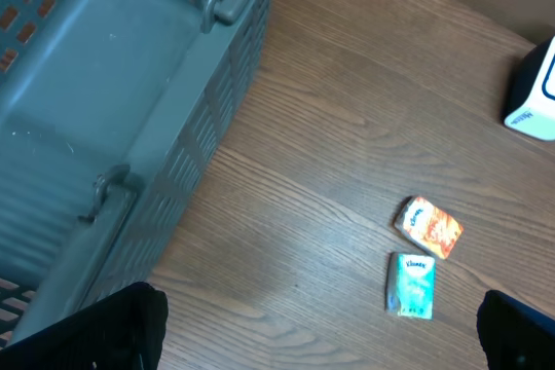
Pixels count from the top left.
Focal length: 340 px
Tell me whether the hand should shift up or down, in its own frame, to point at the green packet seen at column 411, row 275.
Down
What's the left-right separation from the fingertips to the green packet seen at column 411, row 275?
Right: 11.1 cm
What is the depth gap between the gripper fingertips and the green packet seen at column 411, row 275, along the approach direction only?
24.6 cm
